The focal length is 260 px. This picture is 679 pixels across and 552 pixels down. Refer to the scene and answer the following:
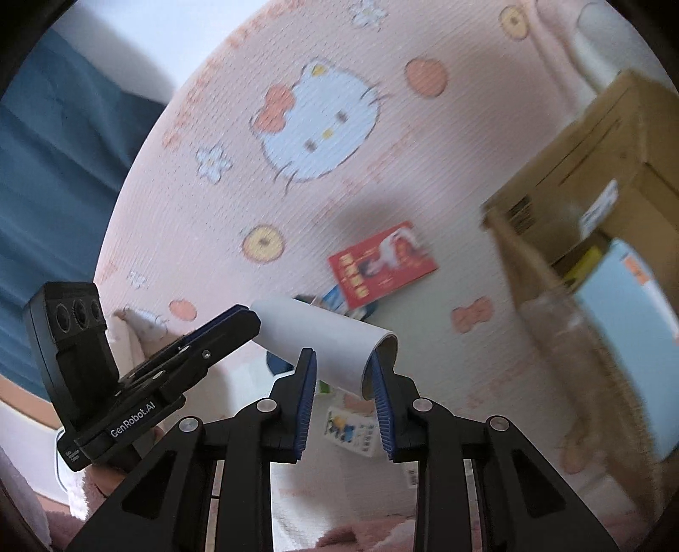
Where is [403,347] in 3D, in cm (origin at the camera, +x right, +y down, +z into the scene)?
(8.8, 8.9, 35.7)

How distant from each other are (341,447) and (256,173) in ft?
1.417

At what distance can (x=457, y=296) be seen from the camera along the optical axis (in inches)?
13.23

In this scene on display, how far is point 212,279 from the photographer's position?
462mm

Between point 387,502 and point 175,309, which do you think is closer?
point 387,502

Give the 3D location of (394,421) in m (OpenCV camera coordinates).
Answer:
(0.017, 0.043, 0.074)

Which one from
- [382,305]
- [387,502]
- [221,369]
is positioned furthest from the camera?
[221,369]

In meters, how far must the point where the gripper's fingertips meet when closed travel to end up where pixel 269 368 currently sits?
0.416

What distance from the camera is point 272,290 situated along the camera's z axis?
1.596 ft

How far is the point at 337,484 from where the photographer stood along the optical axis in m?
0.314

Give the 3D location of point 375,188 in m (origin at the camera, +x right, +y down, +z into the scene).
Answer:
(0.055, -0.151, 0.392)

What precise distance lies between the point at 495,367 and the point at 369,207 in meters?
0.301

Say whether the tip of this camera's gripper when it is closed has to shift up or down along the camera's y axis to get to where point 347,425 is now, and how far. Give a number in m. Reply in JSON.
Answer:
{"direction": "down", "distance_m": 0.144}

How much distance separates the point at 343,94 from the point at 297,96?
63 millimetres

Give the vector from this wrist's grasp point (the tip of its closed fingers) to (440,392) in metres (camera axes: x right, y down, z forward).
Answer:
(0.124, 0.099, 0.165)

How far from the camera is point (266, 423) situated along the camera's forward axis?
0.071m

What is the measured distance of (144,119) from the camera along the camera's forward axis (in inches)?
13.00

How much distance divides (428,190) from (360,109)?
0.168 meters

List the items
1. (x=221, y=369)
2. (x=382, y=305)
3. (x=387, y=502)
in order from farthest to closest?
1. (x=221, y=369)
2. (x=382, y=305)
3. (x=387, y=502)

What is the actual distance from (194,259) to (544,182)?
50.6 cm

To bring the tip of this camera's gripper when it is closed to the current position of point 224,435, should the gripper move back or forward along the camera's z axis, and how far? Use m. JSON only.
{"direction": "back", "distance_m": 0.063}

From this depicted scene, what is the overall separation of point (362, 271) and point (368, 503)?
0.345m

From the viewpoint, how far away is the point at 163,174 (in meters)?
0.326

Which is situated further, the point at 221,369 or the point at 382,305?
the point at 221,369

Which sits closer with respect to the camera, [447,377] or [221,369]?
[447,377]

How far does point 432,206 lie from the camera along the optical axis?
0.399 m

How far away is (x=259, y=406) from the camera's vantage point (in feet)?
0.249
